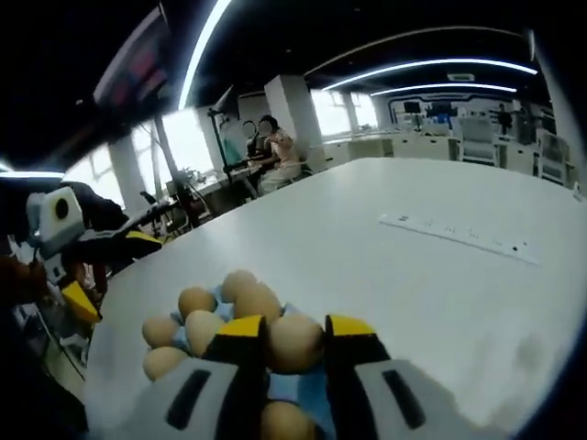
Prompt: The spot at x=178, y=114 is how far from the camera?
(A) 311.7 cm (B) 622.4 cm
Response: A

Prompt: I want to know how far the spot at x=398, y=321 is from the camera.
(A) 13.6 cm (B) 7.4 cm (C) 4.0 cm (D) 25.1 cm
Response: A

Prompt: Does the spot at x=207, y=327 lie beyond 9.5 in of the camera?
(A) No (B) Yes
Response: A

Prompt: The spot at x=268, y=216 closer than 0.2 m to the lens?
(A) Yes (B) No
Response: B

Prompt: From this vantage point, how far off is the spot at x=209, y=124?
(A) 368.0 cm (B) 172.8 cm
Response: A

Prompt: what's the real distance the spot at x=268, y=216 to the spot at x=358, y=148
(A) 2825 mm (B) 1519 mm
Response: A

